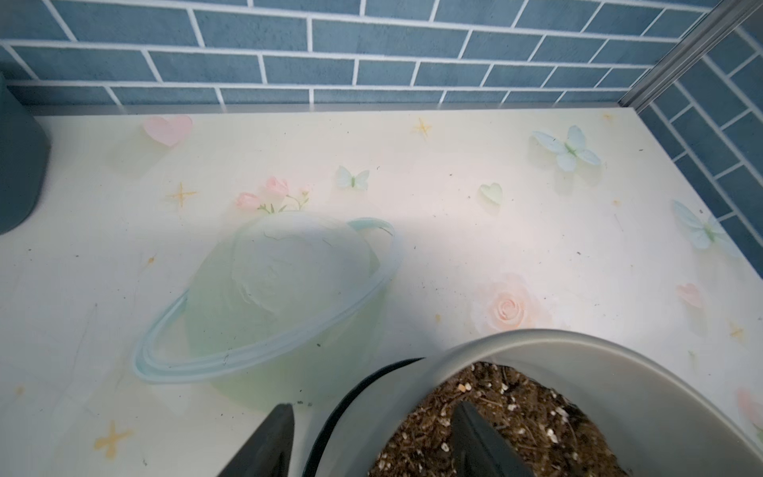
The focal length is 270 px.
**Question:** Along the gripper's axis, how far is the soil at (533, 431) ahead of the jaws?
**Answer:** 0.065 m

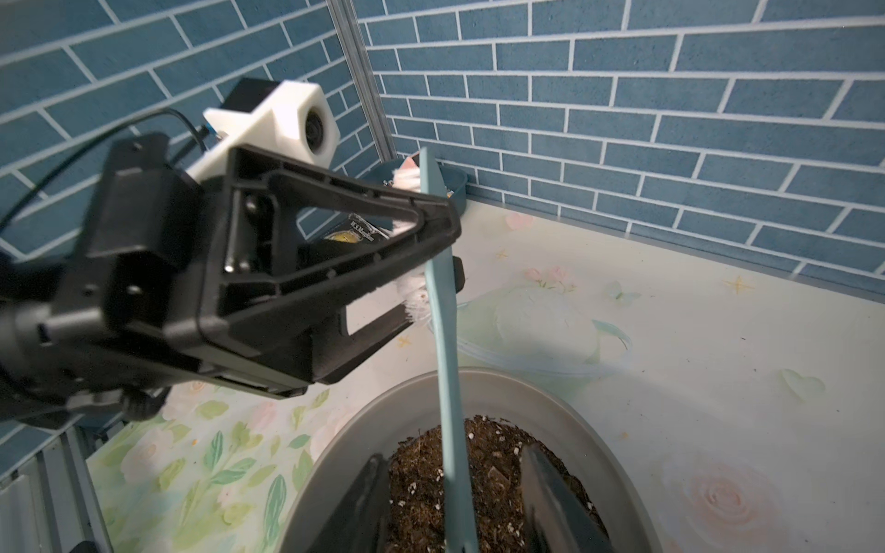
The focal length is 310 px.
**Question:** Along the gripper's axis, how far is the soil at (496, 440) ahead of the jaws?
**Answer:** 0.109 m

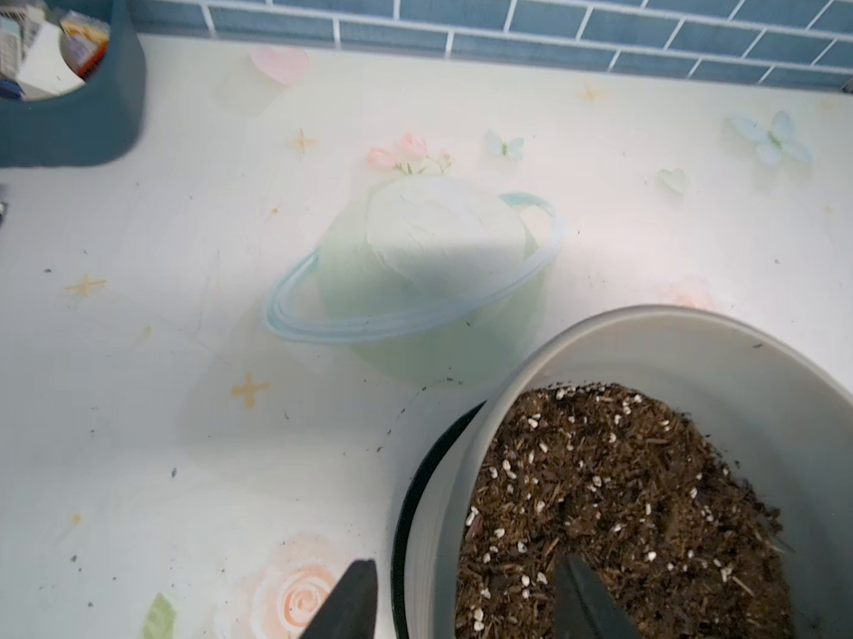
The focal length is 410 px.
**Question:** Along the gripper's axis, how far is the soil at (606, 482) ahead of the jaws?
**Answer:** 0.094 m

